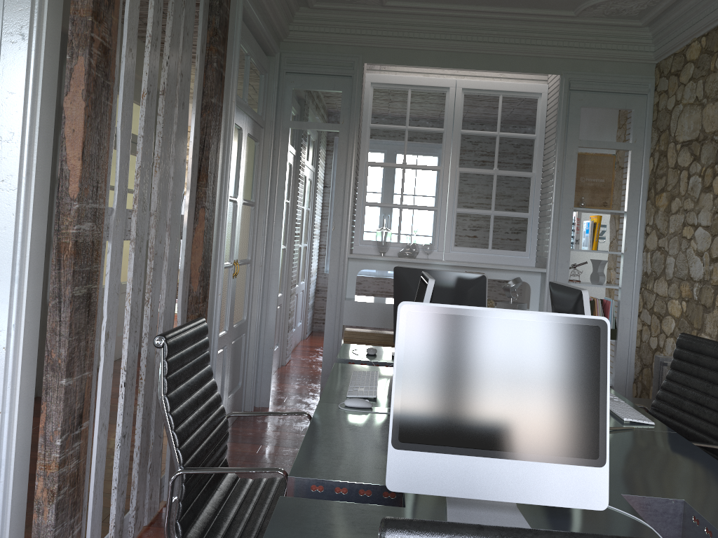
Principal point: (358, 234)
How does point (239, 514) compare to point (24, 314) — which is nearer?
point (239, 514)

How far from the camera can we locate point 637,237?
15.1 ft

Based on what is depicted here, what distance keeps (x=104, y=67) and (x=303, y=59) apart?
2901 millimetres

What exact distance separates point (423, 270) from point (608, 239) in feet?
9.65

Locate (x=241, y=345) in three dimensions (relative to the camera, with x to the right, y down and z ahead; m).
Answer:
(-0.84, 0.79, 4.41)

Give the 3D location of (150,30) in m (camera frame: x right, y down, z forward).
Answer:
(-0.80, -0.78, 2.39)

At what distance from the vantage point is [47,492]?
72.2 inches

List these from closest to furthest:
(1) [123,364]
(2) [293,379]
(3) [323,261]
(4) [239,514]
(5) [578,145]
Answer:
(4) [239,514], (1) [123,364], (5) [578,145], (2) [293,379], (3) [323,261]

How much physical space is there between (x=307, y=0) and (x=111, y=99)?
2.72 metres

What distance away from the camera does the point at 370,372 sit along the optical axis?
2804mm

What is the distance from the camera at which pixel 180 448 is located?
181 cm

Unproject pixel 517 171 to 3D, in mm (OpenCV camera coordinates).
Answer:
(1266, -499, 4969)

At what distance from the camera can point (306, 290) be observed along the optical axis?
7.69m

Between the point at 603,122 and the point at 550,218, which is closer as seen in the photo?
the point at 550,218

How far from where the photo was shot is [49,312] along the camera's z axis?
1836 mm

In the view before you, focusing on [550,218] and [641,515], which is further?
[550,218]

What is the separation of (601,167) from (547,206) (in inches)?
20.5

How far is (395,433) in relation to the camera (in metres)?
1.38

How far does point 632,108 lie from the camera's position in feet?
15.1

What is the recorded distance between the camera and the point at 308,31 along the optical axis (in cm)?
464

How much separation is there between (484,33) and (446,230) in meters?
1.53

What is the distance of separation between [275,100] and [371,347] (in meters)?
2.16

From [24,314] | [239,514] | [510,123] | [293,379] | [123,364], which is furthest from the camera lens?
[293,379]
